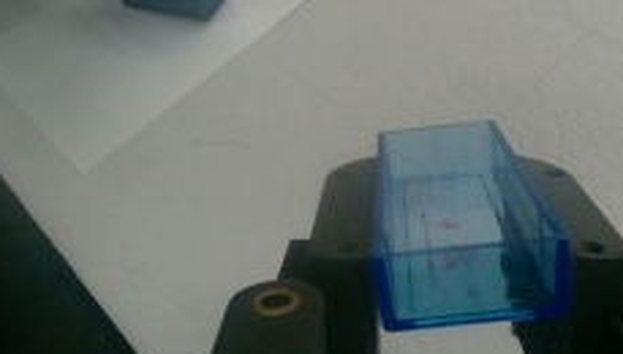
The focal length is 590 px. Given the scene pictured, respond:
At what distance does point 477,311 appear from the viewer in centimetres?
7.4

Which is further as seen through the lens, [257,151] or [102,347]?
[257,151]

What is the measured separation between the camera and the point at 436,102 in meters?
0.220

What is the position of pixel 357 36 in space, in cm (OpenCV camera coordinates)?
(2.0, -5.9, 24.6)

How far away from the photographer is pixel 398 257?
0.075m

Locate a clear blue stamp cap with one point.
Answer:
(463, 219)

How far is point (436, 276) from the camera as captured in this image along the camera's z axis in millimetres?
75

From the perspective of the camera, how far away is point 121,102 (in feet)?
0.840

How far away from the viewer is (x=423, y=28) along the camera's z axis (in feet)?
0.791

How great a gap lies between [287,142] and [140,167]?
0.187 feet

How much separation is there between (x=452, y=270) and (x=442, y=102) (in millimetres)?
154

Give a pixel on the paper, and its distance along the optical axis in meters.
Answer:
(142, 39), 0.274 meters

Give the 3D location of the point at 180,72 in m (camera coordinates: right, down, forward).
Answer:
(-0.053, -0.044, 0.258)

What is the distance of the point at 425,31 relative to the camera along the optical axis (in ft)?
0.788

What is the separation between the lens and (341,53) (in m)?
0.243

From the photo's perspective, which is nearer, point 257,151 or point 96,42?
point 257,151

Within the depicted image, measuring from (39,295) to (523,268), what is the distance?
189 millimetres

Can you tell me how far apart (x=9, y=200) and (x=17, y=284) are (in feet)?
0.138
